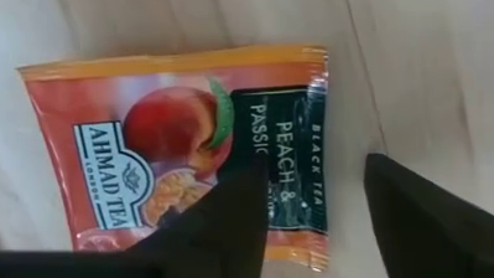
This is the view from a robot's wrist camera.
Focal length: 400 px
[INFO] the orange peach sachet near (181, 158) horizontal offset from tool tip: left 3.5 centimeters
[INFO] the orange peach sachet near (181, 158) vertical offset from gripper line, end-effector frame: up 0.7 centimeters
